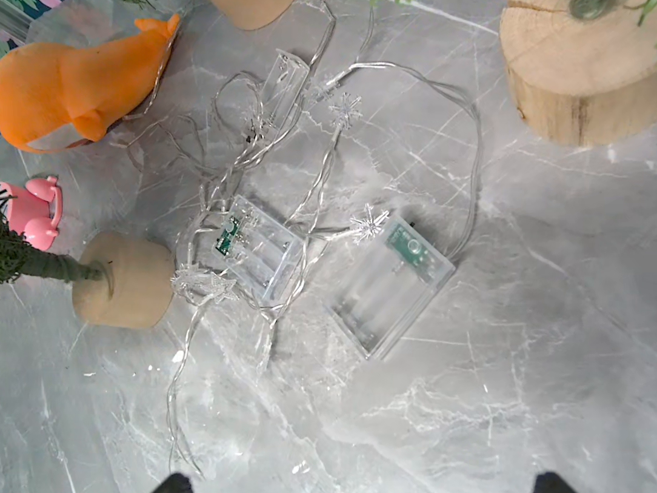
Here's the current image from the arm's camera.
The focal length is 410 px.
[request] Is the surface at (635, 395) nearer the camera than the surface at (39, 178) is? Format: JSON
[reply] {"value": true}
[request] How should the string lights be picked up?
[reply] Lift them slowly and gently, because the wires are tangled and could snag or pull loose.
[request] From where the camera sits, does the marble table @ (631, 348) lie nearer than the surface at (310, 384)? Format: JSON
[reply] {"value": true}
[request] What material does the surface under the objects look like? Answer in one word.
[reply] Marble
[request] Please tell me whether the surface at (166, 384) or the surface at (381, 264) is farther from the camera. Format: JSON
[reply] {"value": "surface at (166, 384)"}
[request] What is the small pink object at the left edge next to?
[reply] It is next to the tan round base with a dark green stem.
[request] Depth-wise, the surface at (192, 131) or the surface at (238, 247): which comes first? Format: JSON
[reply] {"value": "surface at (238, 247)"}
